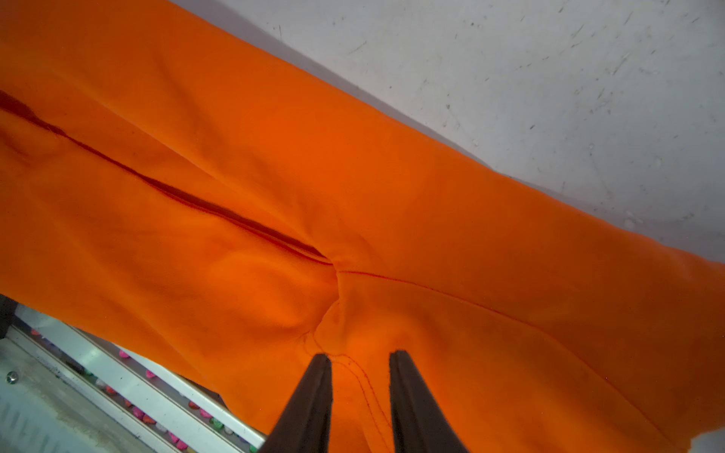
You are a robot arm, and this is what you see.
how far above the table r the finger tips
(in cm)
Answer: 7.6 centimetres.
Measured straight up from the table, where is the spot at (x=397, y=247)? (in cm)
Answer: 1.9 centimetres.
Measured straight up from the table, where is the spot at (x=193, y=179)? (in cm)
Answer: 2.5 centimetres.
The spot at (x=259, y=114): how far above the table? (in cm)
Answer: 2.8 centimetres.
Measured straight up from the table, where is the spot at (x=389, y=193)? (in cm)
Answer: 2.0 centimetres.
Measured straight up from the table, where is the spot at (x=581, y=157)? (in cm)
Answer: 0.0 centimetres.
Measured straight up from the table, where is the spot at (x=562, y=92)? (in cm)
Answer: 0.0 centimetres.
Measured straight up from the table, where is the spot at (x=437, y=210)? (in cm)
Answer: 1.6 centimetres.
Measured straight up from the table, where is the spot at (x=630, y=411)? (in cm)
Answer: 2.0 centimetres.
